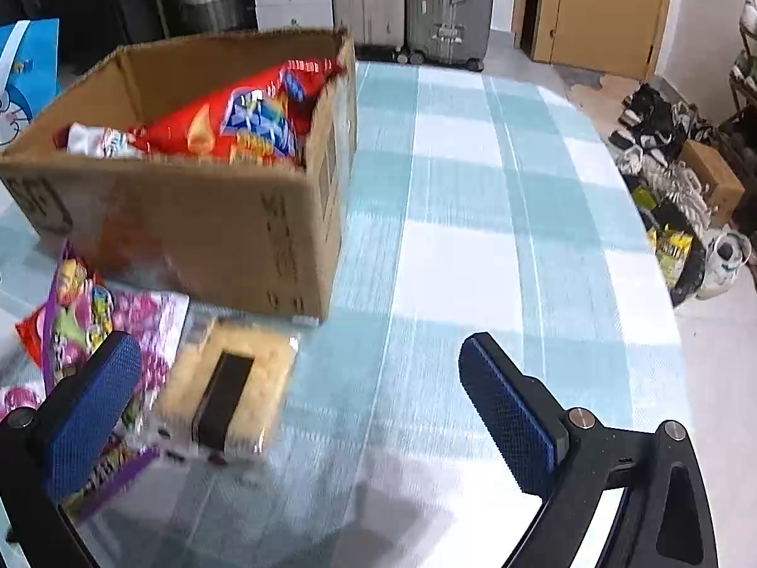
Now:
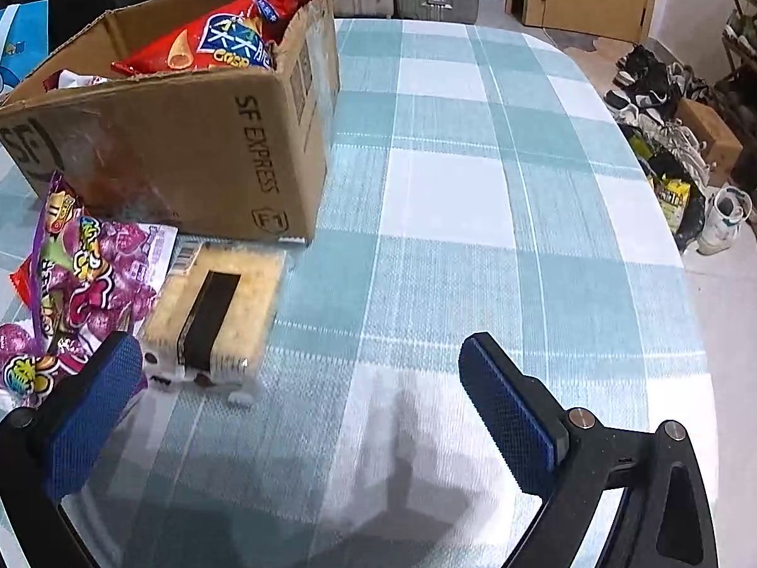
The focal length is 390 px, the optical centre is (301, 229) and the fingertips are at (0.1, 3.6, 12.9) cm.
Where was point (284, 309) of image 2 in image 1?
[296, 391]
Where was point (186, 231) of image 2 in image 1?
[198, 299]
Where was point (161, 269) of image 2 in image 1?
[173, 337]
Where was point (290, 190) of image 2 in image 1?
[309, 279]
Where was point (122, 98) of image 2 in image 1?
[139, 177]
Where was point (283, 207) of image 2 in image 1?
[300, 292]
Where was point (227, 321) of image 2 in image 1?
[242, 404]
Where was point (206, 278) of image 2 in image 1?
[220, 359]
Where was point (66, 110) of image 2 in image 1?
[78, 176]
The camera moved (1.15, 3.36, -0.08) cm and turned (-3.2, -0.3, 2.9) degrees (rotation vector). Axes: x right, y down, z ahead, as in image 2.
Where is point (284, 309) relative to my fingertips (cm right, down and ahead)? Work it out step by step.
In image 1: (296, 391)
Lens distortion: too large to triangulate
Depth: about 20.7 cm
Right of the camera = (x - centre x) * depth / focal length = (284 - 301) * 20.7 / 390 = -0.9 cm
Down from the camera = (y - centre y) * depth / focal length = (309 - 229) * 20.7 / 390 = 4.2 cm
From the fingertips = (right, down, depth) - fingertips = (-0.9, 4.2, 20.7) - (0.1, 3.6, 12.9) = (-1.0, 0.6, 7.8) cm
Between the fingers? no
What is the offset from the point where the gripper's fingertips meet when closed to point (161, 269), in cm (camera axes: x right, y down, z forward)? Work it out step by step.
In image 1: (173, 337)
Lens distortion: too large to triangulate
Depth: about 22.3 cm
Right of the camera: about -8.4 cm
Down from the camera: about 2.4 cm
From the fingertips = (right, down, depth) - fingertips = (-8.4, 2.4, 22.3) - (0.1, 3.6, 12.9) = (-8.5, -1.2, 9.4) cm
Between the fingers? no
